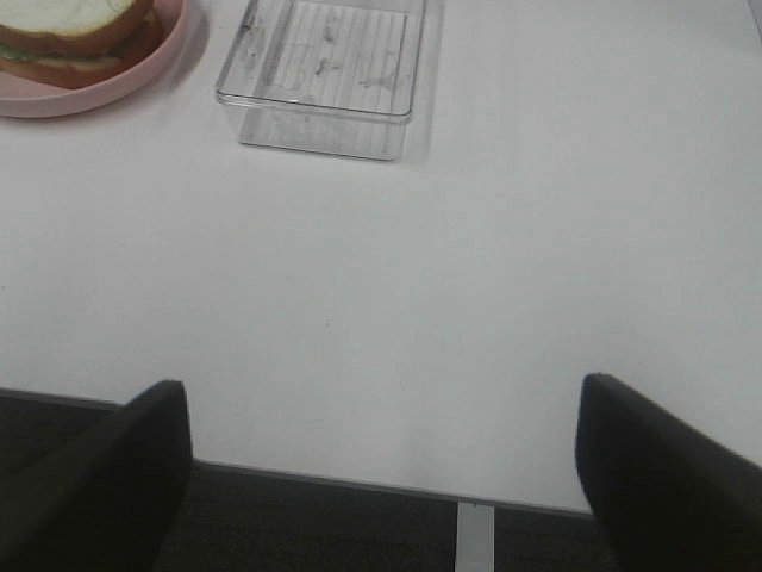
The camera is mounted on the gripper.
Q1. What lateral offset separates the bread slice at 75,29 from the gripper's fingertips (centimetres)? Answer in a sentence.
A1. To be in line with the bread slice at 75,29, the fingertips should slide 20.1 cm left.

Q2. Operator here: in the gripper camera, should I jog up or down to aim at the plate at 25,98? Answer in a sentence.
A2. In the camera picture, the vertical way to aim at the plate is up.

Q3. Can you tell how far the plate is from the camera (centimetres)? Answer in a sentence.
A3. Judging by eye, the plate is 40.4 cm from the camera.

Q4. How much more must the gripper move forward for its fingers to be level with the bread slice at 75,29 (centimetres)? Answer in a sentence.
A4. In the pointing direction, the distance still to close between the jaws and the bread slice at 75,29 is 34.3 cm.

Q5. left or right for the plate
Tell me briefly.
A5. The plate lies to the gripper's left.

